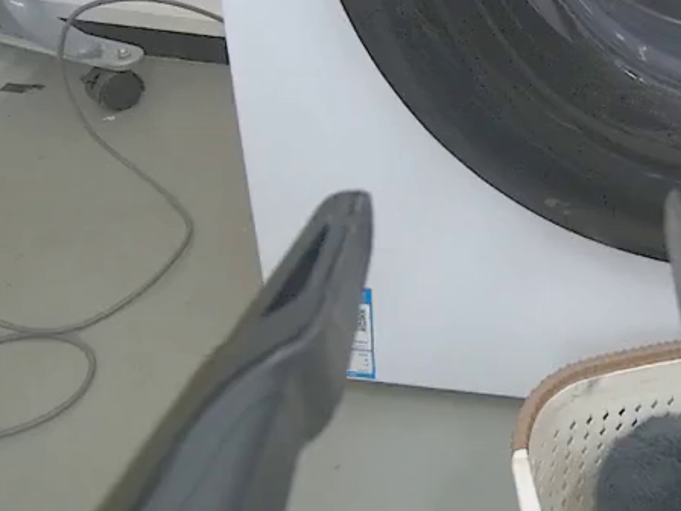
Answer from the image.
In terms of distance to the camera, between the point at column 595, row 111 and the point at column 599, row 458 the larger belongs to the point at column 599, row 458.
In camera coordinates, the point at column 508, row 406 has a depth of 64.5 cm.
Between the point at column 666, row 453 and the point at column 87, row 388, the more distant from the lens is the point at column 87, row 388.
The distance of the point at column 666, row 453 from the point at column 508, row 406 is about 17.3 cm.
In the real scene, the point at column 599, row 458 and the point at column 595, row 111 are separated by 26.8 cm, point to point.
